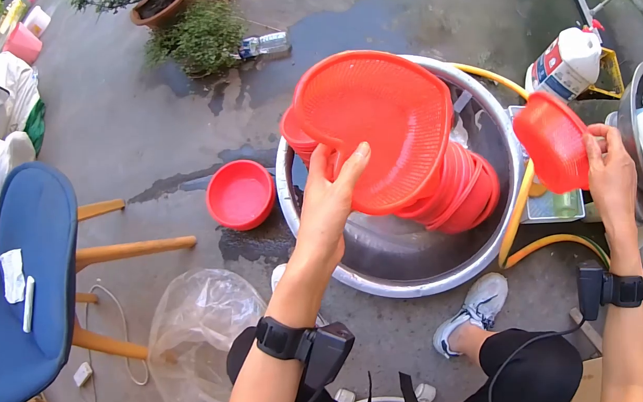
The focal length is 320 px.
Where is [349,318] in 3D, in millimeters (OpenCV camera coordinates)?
(65, 299, 781)

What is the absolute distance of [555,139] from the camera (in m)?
0.34

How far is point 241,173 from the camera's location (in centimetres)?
81.8

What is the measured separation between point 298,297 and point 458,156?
418 mm

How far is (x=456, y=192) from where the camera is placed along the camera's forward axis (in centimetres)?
53.9

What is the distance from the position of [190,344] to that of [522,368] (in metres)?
0.87

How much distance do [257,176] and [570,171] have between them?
2.284 ft

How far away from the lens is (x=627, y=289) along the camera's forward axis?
0.694ft

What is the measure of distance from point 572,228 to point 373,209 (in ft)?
2.05

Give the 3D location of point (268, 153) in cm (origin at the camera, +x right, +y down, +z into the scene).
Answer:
(-15.0, -13.2, 88.6)

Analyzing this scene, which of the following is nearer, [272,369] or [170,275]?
[272,369]

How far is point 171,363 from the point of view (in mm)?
783

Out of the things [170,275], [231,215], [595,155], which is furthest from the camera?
[170,275]

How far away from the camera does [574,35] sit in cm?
58.6

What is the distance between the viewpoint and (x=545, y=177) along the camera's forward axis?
0.40 m

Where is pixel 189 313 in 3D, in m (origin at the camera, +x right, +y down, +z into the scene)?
(-0.340, 0.267, 0.716)

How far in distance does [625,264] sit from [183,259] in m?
1.01

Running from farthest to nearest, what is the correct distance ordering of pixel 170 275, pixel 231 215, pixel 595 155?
pixel 170 275 > pixel 231 215 > pixel 595 155

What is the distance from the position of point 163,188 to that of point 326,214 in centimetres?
80.5

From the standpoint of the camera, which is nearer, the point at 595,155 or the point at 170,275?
the point at 595,155

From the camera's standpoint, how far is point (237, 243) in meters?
0.86

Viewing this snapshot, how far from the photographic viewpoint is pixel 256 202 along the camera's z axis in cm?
82.0
